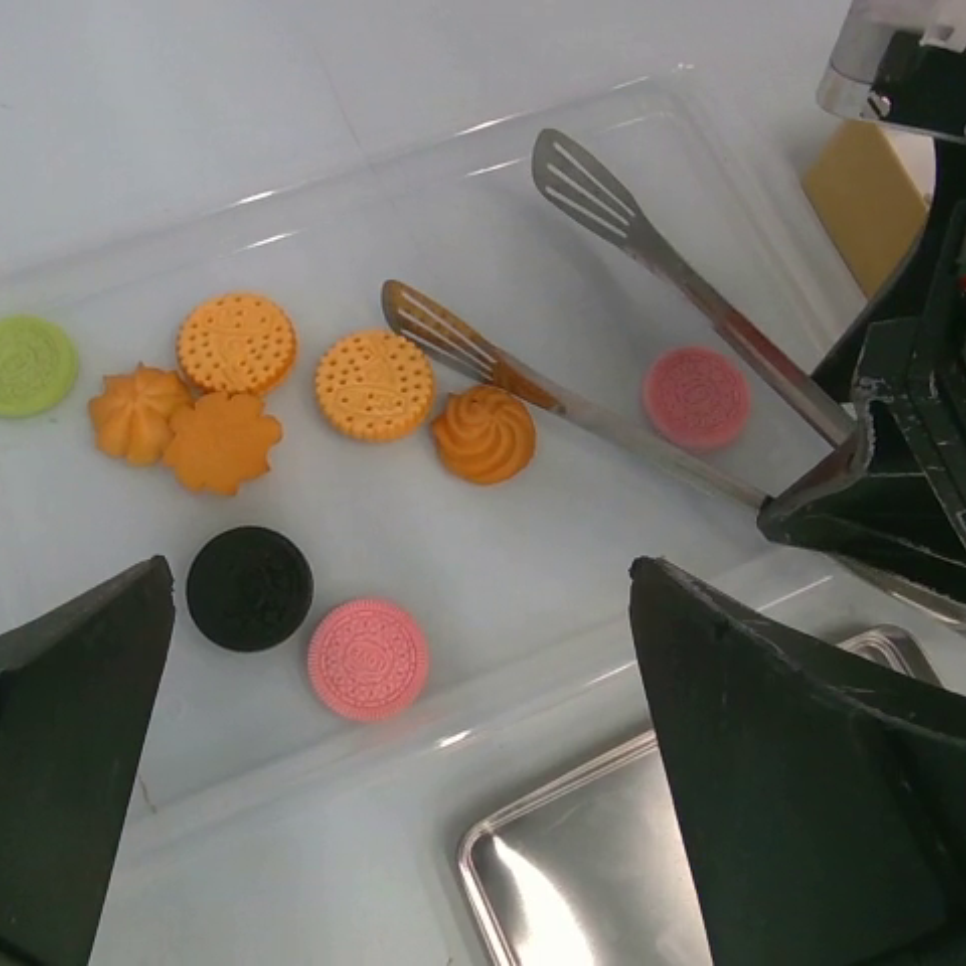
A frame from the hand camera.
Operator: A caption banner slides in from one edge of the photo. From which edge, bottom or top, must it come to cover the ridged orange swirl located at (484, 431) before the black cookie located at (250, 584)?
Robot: top
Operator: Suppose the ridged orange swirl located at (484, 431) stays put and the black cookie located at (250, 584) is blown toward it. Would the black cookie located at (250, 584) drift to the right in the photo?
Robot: yes
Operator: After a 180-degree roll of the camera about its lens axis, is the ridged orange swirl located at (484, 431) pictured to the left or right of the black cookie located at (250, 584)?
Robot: left
